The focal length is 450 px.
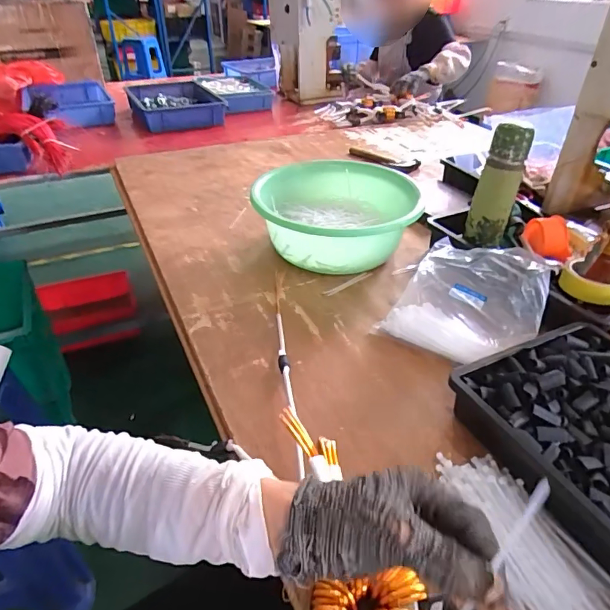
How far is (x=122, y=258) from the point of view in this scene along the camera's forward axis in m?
2.187

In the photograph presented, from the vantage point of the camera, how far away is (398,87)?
1637 mm

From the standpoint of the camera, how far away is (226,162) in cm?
127.4

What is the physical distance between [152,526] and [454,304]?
0.529 metres

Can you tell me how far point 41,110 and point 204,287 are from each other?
0.911m

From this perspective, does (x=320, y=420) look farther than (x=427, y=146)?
No

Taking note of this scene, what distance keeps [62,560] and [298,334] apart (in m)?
0.783

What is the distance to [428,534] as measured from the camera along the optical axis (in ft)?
0.837

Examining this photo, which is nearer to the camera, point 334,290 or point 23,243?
point 334,290

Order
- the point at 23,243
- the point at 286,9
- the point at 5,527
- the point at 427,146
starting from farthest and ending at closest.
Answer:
the point at 23,243
the point at 286,9
the point at 427,146
the point at 5,527

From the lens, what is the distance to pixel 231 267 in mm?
839

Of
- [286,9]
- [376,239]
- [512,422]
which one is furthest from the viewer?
[286,9]

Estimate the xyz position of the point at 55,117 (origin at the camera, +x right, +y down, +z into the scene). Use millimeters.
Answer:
(-716, -538, 1298)

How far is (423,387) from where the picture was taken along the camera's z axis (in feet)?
1.970

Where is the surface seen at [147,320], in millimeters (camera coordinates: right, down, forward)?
(-592, 58, 1706)

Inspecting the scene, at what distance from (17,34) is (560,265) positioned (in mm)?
2150

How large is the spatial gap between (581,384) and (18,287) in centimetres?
149.1

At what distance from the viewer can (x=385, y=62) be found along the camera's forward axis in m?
2.067

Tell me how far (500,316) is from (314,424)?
1.090 ft

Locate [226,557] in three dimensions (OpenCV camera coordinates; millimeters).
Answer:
(-52, 169, 302)

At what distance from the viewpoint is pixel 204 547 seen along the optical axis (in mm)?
308

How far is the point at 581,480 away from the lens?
1.449 ft

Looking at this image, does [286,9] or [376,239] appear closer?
[376,239]
